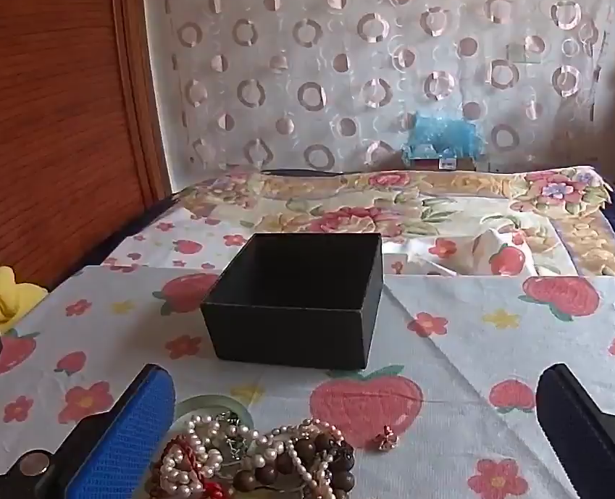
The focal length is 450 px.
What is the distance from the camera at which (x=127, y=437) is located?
87 mm

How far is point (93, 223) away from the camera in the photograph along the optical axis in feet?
3.96

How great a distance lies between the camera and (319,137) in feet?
7.25

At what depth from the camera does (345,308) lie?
0.40 metres

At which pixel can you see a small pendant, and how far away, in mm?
(385, 437), 263 mm

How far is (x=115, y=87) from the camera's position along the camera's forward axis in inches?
49.73

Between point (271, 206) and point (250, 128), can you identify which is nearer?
point (271, 206)

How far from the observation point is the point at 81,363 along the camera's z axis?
1.230ft

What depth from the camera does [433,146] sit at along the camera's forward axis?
2026 millimetres

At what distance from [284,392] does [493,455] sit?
157mm

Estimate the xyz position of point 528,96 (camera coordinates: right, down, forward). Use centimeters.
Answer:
(103.2, -73.1, 184.1)

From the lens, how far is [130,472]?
0.09 metres

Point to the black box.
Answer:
[300, 298]

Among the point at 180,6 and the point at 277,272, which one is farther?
the point at 180,6

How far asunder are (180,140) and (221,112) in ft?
1.00

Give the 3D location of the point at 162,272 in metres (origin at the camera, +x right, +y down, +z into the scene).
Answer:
(-0.175, 0.028, 0.518)

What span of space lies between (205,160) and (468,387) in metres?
2.31

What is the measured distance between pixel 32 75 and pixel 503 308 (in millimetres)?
1149

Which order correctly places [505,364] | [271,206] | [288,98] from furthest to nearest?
[288,98] > [271,206] > [505,364]
